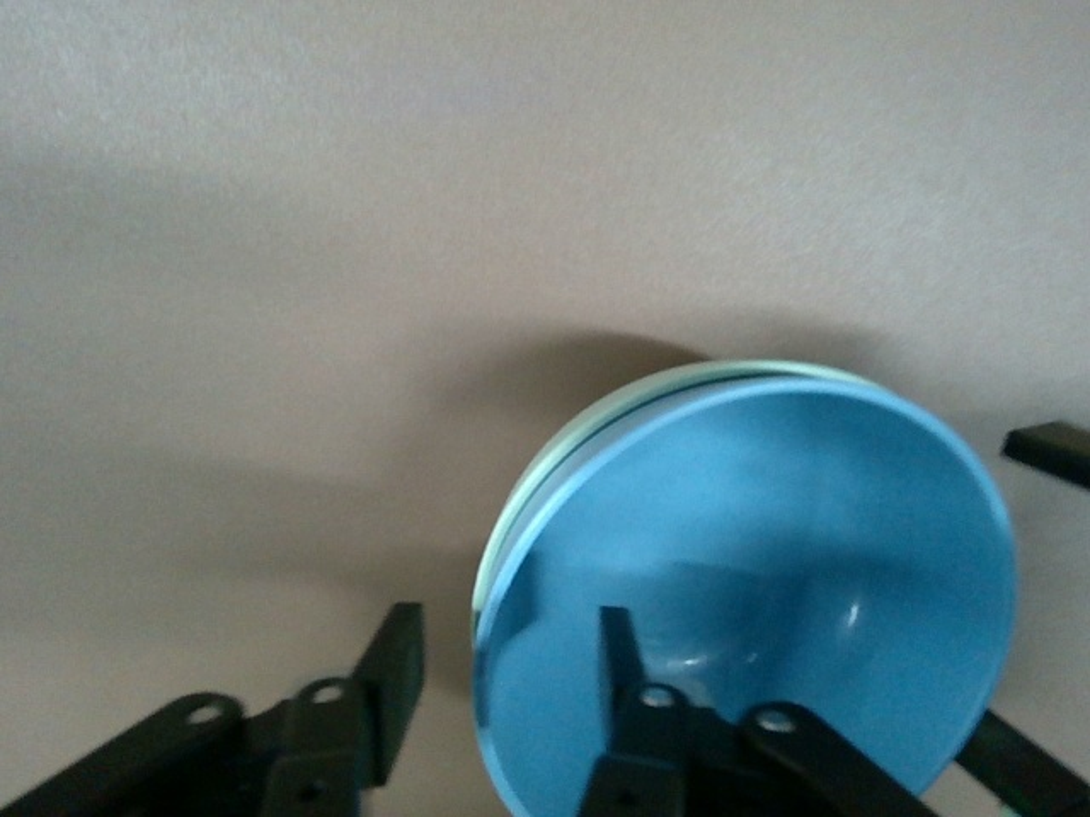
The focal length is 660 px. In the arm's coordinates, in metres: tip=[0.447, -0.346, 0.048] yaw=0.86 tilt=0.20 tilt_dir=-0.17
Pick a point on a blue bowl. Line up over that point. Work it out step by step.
Blue bowl: pixel (804, 543)
Where the gripper would land: (508, 653)
Gap right in the picture ≈ 0.092 m
Gap up in the picture ≈ 0.011 m
Picture right, in the arm's axes = (cos(yaw), sin(yaw)) = (cos(0.86), sin(0.86)) = (0.652, 0.758)
Picture up, in the arm's axes = (-sin(yaw), cos(yaw)) = (-0.758, 0.652)
Move = gap right × picture right + gap up × picture up = 0.092 × (0.652, 0.758) + 0.011 × (-0.758, 0.652) = (0.052, 0.077) m
Goal = tip + move = (0.447, -0.346) + (0.052, 0.077) = (0.499, -0.269) m
Length of the move = √(0.052² + 0.077²) = 0.093 m
Already lined up (within 0.02 m)? 0.093 ≥ 0.02, so no
